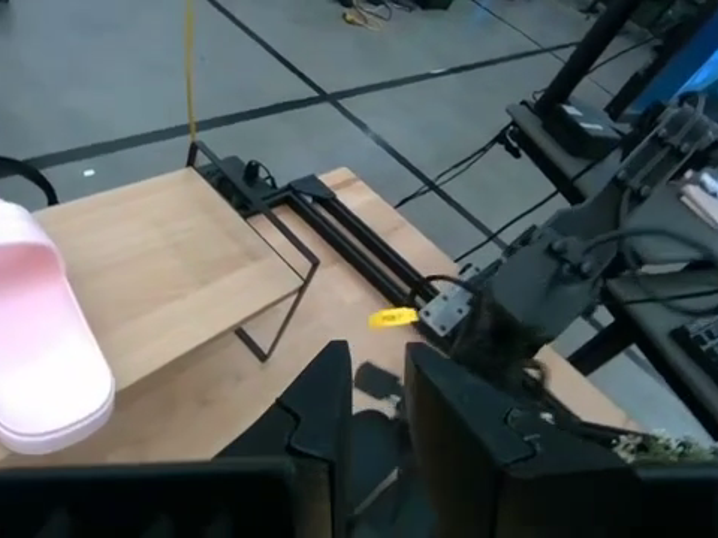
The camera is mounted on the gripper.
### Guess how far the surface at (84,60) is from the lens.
Around 2222 millimeters.

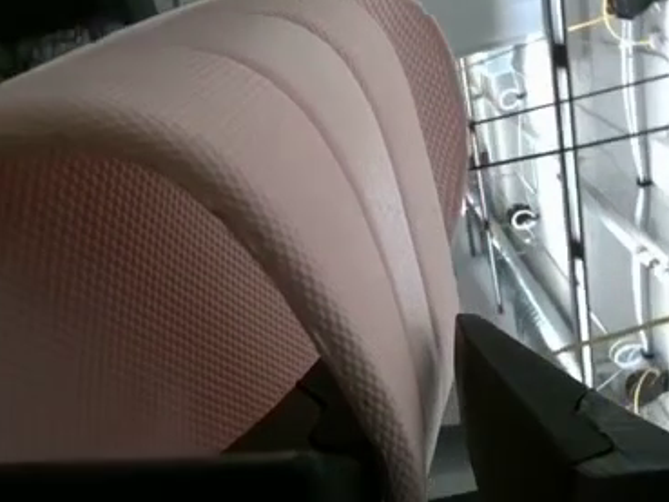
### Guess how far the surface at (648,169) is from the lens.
Around 3249 millimeters.

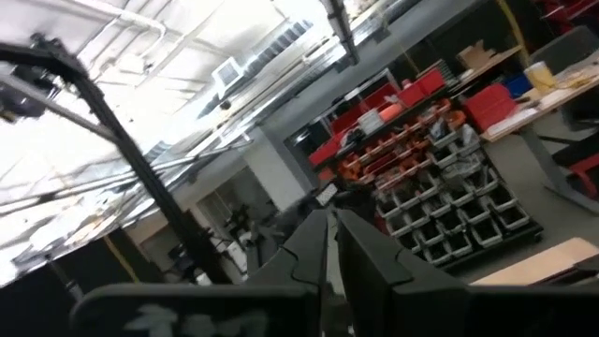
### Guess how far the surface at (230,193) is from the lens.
Around 5229 millimeters.

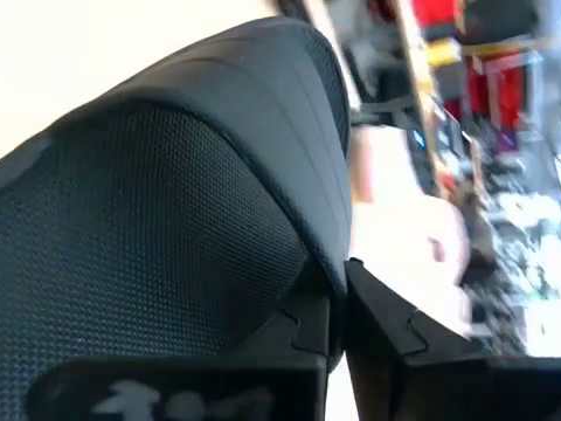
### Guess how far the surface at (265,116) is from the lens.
Around 91 millimeters.

